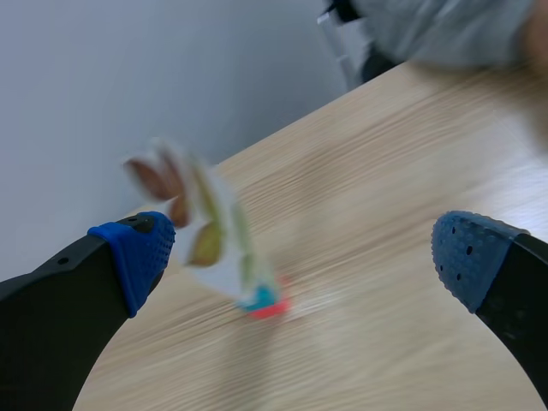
nearer of the standing leaf card at [205, 232] and point [110, 314]:
point [110, 314]
nearer of point [389, 136] and point [106, 197]:
point [389, 136]
nearer of point [459, 355] and point [261, 342]:
point [459, 355]
nearer of point [314, 117] and point [473, 332]:
point [473, 332]
point [261, 342]–point [459, 355] distance (mm):
160
straight-line distance point [314, 117] to the standing leaf card at [205, 232] (mm):
275
